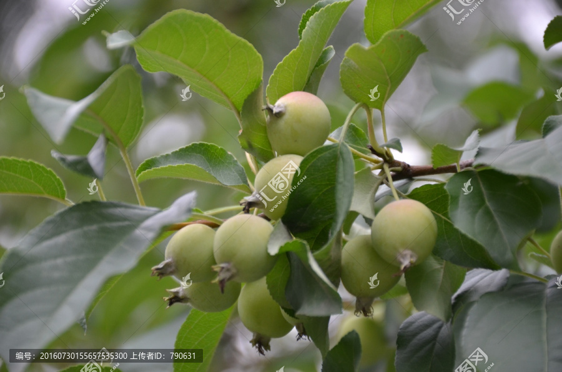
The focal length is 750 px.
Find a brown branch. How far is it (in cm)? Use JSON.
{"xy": [424, 169], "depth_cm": 33.3}
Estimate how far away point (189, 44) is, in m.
0.287
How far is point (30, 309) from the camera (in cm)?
24.5
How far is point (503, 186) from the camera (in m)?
0.309
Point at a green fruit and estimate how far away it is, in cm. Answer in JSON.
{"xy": [366, 269], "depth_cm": 28.8}
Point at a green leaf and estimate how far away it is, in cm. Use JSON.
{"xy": [202, 57], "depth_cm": 29.5}
